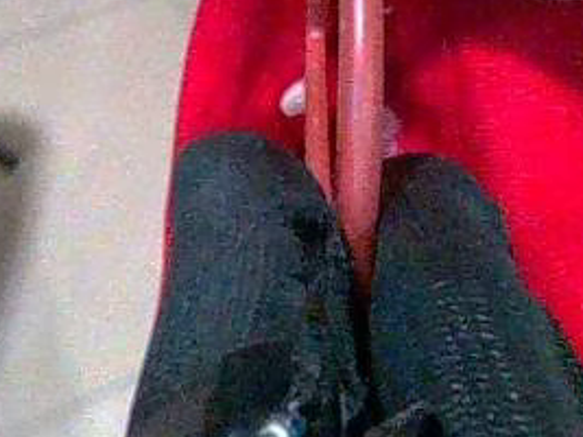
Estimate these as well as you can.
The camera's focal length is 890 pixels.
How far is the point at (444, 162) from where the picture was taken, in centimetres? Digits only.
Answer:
9
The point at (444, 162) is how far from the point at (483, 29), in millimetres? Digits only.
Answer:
41
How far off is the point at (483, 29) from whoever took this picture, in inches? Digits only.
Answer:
5
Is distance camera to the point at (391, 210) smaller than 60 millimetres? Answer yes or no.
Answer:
no
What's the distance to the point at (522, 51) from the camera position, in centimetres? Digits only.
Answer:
12
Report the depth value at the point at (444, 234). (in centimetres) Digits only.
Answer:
7
